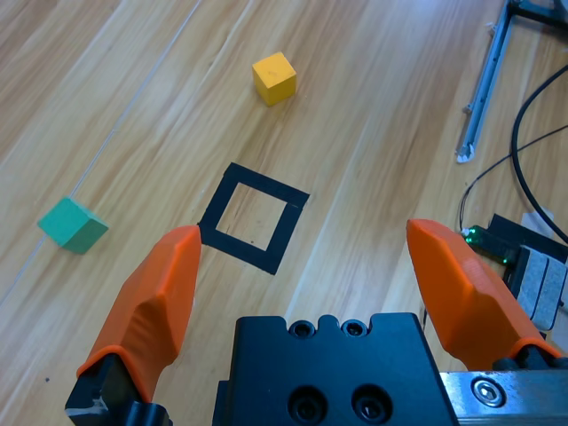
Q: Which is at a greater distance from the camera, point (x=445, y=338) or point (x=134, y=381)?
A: Point (x=445, y=338), I'd say.
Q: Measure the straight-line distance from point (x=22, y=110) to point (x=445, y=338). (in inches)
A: My estimate is 21.0 in.
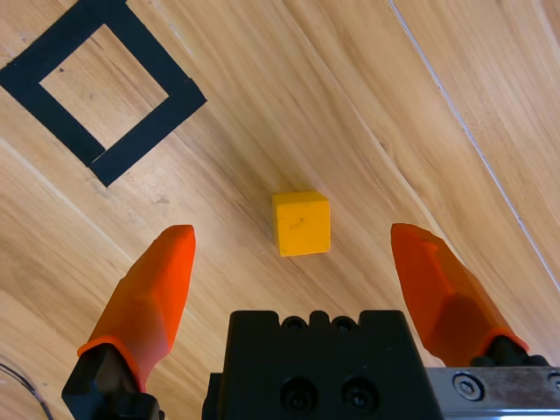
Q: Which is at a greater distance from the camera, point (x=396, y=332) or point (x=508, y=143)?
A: Point (x=508, y=143), I'd say.
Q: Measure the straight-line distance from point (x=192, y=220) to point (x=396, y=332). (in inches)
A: My estimate is 8.8 in.
